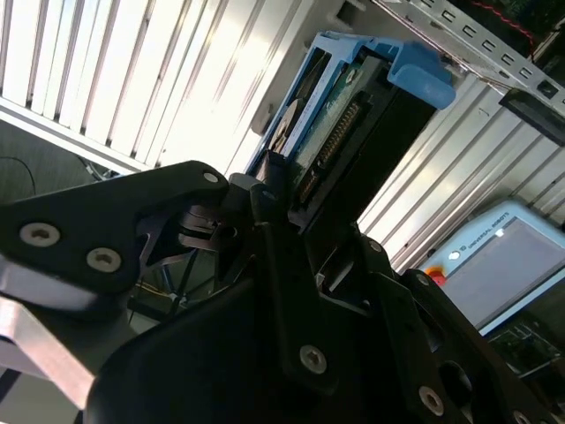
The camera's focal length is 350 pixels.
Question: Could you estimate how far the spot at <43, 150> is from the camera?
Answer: 146.4 centimetres

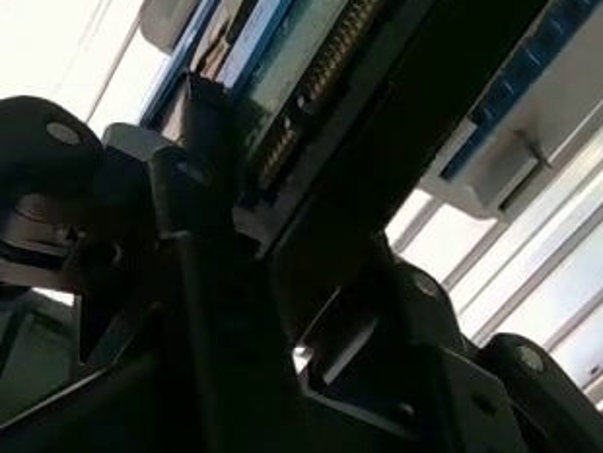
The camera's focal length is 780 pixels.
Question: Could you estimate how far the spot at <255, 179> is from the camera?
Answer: 12.2 centimetres

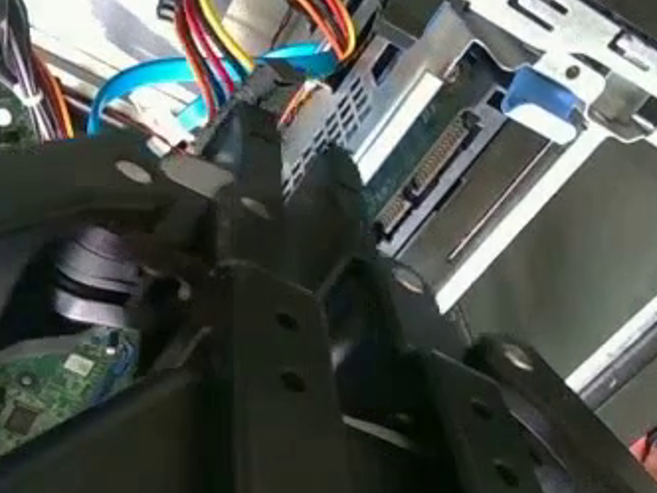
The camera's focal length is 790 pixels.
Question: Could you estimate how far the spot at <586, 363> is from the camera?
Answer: 21.9 centimetres

